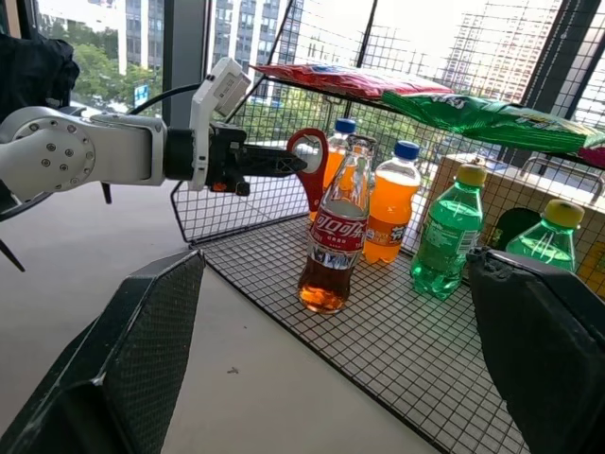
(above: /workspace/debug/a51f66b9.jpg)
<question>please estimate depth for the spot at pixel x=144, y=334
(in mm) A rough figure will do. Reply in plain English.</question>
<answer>Around 66 millimeters.</answer>
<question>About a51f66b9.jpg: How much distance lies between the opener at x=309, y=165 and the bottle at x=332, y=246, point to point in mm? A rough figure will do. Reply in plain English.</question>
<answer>About 101 millimeters, straight-line.</answer>
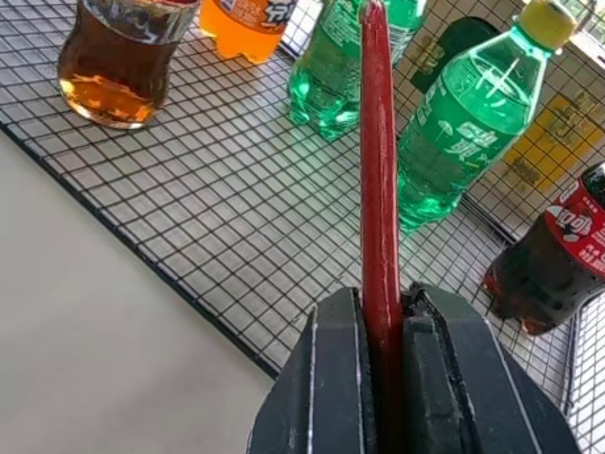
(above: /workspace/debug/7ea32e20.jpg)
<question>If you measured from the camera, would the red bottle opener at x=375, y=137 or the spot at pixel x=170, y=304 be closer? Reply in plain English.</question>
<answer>That's the red bottle opener at x=375, y=137.</answer>
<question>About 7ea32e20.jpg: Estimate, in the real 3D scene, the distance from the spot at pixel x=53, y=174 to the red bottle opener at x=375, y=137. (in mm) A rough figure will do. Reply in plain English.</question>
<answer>Looks like 194 millimeters.</answer>
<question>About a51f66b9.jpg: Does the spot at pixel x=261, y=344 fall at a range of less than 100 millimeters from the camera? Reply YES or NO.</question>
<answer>NO.</answer>
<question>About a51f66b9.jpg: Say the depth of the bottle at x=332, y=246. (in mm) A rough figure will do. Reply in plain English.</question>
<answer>Around 343 millimeters.</answer>
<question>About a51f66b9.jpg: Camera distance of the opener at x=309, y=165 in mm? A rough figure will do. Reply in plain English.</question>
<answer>Its depth is about 398 millimeters.</answer>
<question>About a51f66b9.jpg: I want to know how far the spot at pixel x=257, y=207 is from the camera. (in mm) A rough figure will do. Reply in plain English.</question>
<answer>It's roughly 568 millimeters from the lens.</answer>
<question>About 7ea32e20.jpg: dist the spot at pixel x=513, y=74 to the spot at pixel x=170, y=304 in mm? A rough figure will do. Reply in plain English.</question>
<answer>The distance is about 213 millimeters.</answer>
